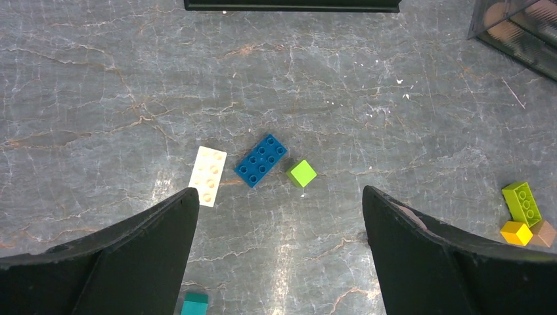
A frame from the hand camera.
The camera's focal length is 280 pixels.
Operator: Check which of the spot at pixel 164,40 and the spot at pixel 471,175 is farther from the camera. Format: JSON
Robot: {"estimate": "spot at pixel 471,175"}
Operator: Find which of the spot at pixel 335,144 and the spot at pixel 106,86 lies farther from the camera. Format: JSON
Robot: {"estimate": "spot at pixel 335,144"}
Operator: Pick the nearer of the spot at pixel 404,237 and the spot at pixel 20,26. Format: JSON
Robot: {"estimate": "spot at pixel 404,237"}
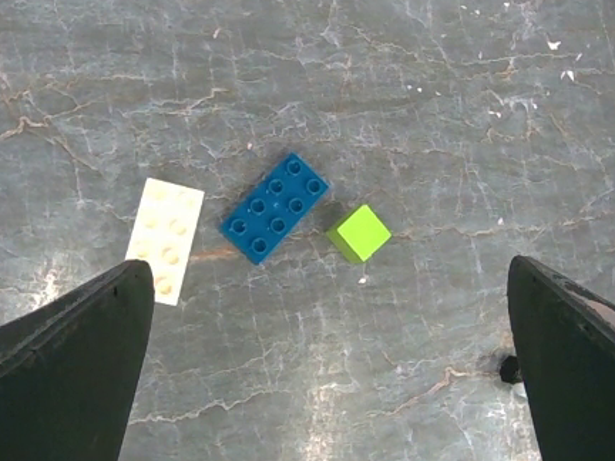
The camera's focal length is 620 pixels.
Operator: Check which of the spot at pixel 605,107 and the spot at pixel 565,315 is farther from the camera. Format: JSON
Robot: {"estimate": "spot at pixel 605,107"}
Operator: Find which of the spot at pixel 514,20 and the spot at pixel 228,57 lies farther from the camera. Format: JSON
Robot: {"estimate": "spot at pixel 514,20"}
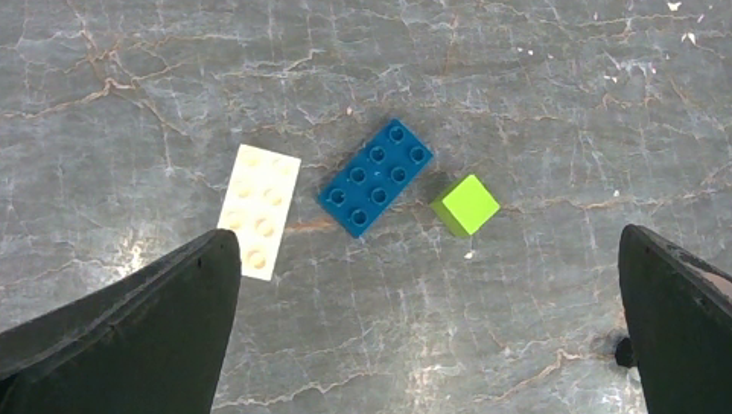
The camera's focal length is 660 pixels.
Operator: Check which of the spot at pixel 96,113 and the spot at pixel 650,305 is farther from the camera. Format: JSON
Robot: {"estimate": "spot at pixel 96,113"}
